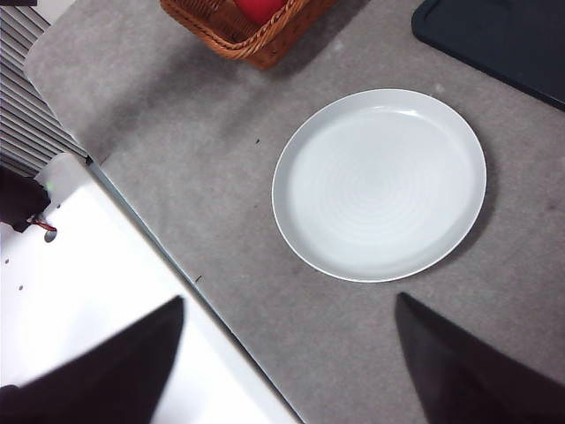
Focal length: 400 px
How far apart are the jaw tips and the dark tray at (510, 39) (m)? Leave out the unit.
0.368
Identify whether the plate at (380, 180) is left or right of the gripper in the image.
right
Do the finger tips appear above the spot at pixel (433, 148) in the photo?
no
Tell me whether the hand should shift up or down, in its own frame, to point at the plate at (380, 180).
down
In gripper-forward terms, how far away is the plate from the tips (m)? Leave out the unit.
0.246
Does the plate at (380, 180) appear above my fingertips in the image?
yes
